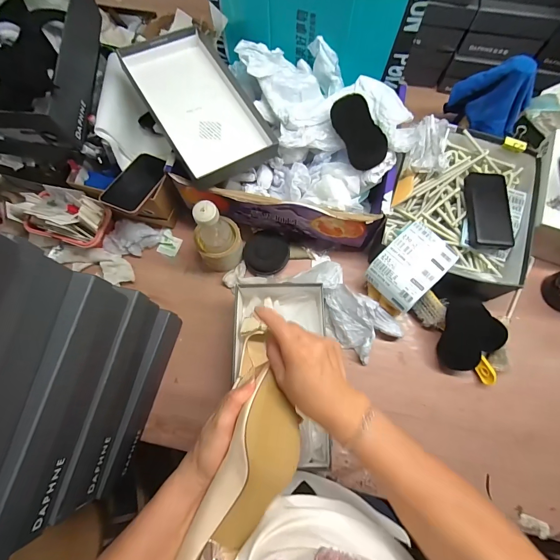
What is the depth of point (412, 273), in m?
0.559
